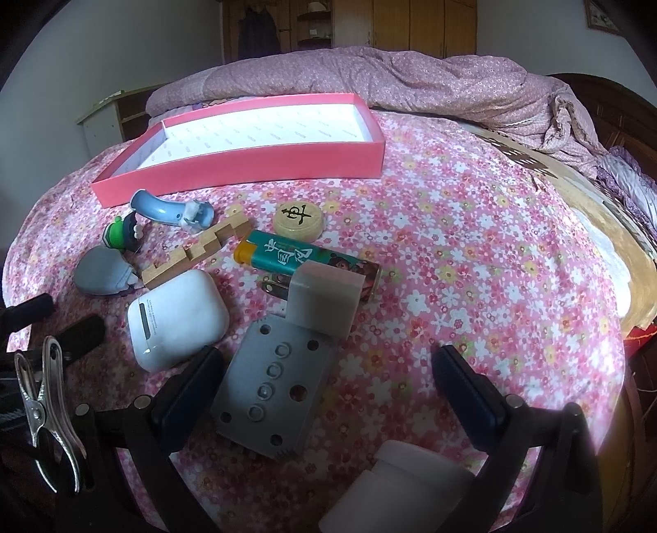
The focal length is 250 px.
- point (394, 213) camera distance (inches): 6.5
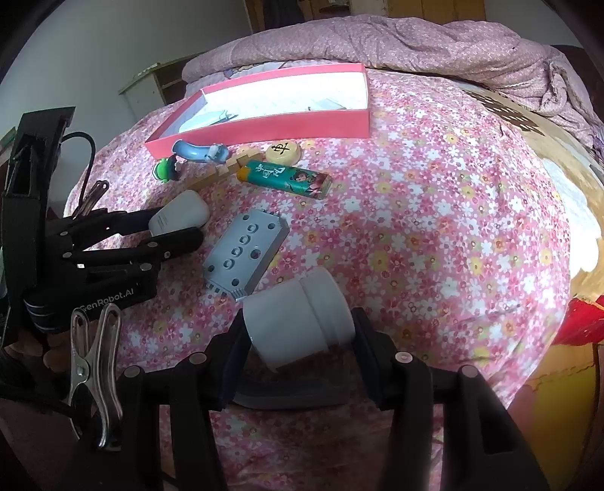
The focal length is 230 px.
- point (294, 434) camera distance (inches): 3.6
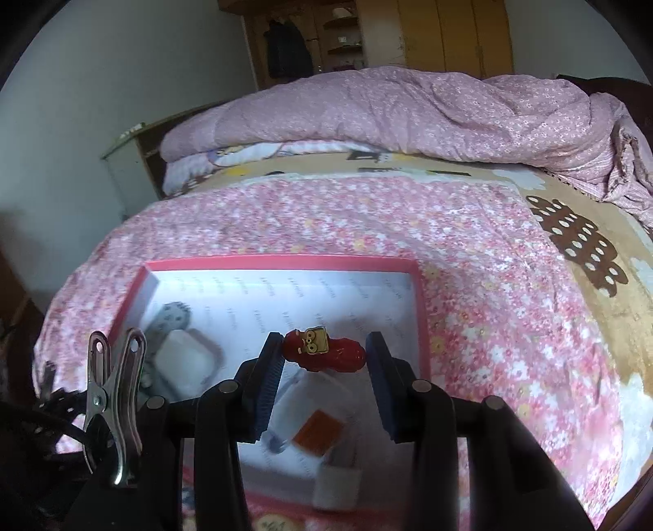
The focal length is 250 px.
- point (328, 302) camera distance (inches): 8.0
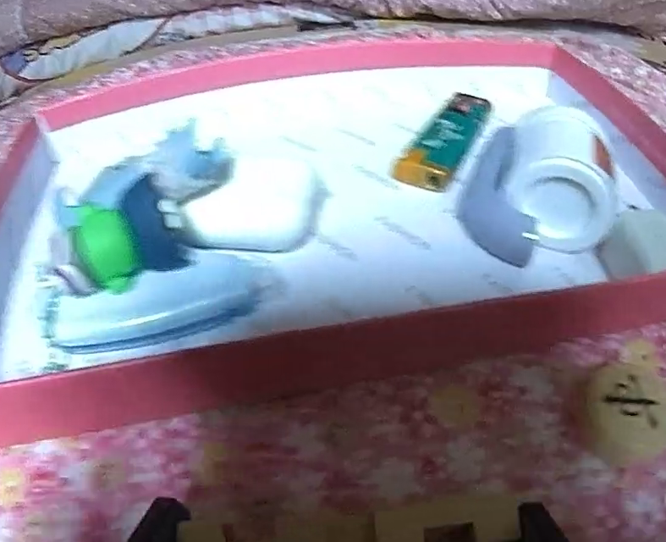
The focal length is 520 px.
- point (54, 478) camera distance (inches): 4.9
